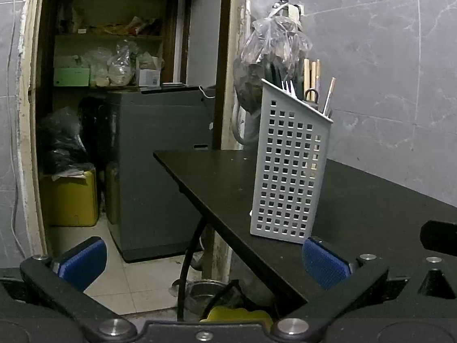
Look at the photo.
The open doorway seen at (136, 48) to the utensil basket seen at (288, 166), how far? 209.7 cm
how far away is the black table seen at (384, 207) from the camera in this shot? 46.5 cm
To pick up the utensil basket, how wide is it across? 7.6 cm
